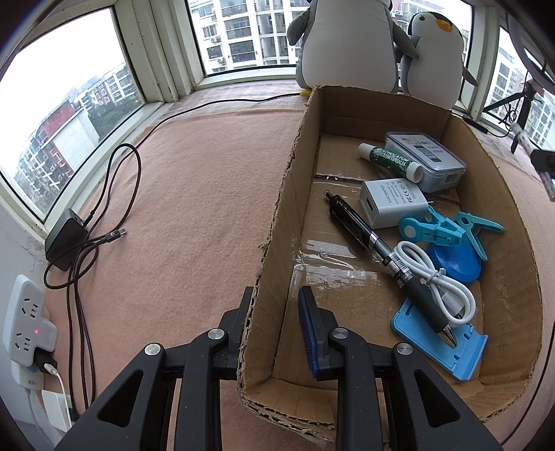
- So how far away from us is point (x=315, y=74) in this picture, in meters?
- 0.263 m
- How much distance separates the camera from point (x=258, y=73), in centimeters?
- 37.6 cm
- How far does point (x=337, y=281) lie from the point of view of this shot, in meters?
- 0.134 m
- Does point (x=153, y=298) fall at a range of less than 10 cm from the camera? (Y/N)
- N
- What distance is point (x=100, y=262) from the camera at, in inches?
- 6.5 in
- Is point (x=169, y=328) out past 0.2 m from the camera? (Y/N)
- N
